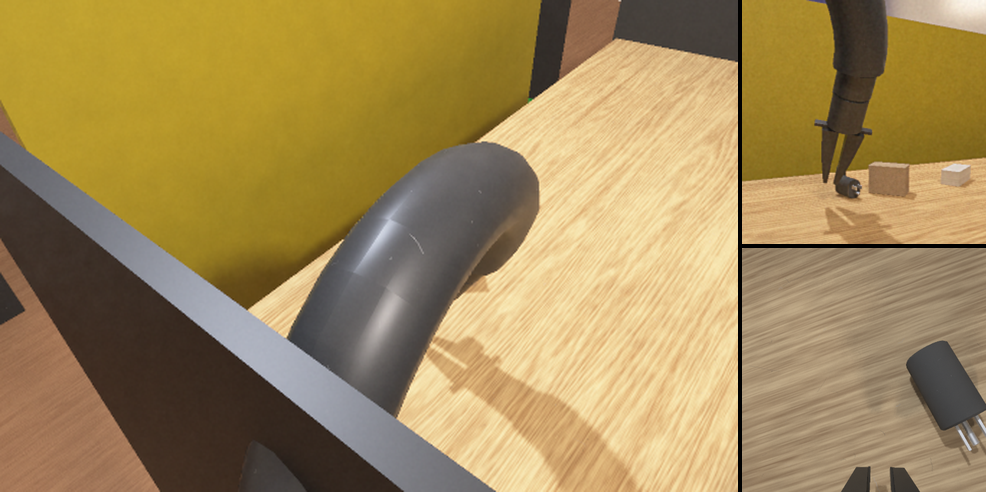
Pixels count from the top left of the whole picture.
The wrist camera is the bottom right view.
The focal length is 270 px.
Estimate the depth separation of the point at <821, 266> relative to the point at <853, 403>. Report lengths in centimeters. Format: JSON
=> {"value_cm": 3.2}
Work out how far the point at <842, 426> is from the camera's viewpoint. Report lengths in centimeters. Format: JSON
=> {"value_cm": 19.4}
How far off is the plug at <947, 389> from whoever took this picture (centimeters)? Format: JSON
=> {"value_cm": 14.8}
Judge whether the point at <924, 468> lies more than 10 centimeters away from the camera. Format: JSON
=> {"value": true}
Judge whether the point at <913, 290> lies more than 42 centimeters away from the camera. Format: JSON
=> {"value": false}
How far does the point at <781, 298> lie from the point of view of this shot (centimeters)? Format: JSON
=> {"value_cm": 23.0}
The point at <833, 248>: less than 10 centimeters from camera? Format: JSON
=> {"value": false}
